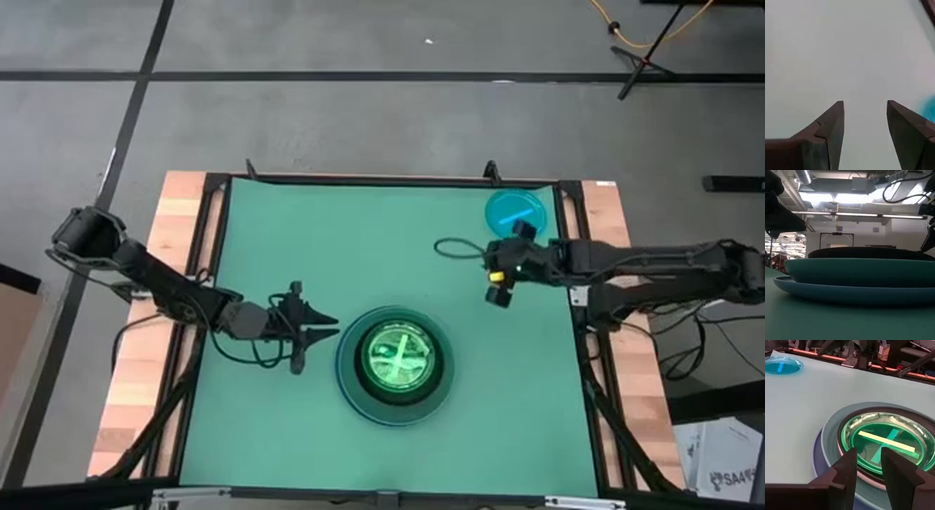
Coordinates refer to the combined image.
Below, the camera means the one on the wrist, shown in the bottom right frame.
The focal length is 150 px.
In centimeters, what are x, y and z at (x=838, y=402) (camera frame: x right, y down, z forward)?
(-2.8, -5.9, 39.5)

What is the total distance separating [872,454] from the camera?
0.235m

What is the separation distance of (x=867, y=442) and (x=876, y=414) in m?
0.073

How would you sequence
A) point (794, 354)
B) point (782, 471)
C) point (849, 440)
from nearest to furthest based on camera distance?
1. point (782, 471)
2. point (849, 440)
3. point (794, 354)

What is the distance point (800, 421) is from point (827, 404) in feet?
0.295

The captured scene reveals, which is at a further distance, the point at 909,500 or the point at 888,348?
the point at 888,348

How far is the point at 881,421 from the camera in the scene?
29.4cm

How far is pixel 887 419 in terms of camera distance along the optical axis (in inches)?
11.75

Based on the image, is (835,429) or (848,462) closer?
(848,462)

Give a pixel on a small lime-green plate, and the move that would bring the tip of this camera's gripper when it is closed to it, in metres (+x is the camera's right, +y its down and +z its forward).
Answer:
[887,439], offset (0.053, 0.006, 0.154)

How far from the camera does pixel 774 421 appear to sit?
30.6 cm

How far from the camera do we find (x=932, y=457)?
0.722ft

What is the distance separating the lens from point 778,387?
41.8 centimetres

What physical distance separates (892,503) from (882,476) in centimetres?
11.4

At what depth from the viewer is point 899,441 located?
0.261m

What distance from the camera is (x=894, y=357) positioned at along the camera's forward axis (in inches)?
37.43

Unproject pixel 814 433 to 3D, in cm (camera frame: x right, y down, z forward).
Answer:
(-6.7, 1.7, 29.3)
